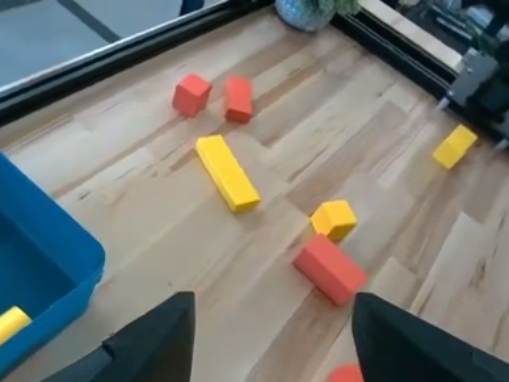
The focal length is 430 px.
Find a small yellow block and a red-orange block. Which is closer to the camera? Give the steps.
Small yellow block: at (232, 183), depth ≈ 42.7 cm
Red-orange block: at (323, 263), depth ≈ 38.7 cm
Comparison: 38.7 < 42.7
Closer: red-orange block
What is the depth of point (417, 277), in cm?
45.1
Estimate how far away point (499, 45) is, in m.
0.61
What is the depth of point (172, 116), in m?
0.47
